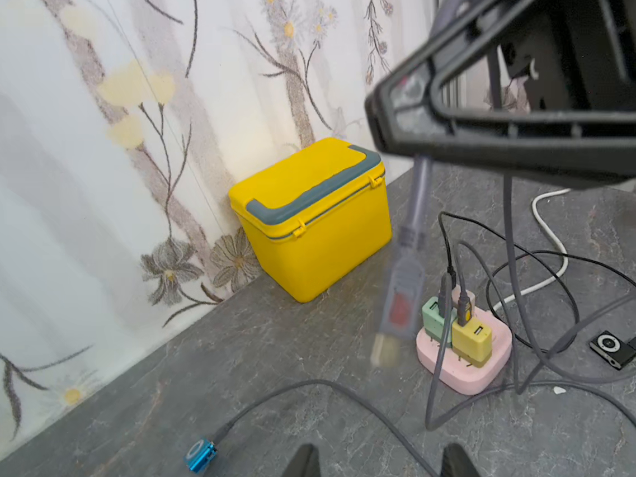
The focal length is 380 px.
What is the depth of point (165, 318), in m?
0.607
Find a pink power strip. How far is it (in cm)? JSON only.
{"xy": [467, 377], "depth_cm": 42.6}
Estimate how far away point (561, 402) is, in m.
0.416
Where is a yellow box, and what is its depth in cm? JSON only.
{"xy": [310, 207], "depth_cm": 52.2}
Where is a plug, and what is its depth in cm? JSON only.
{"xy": [202, 454], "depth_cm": 40.4}
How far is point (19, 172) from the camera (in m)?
0.432
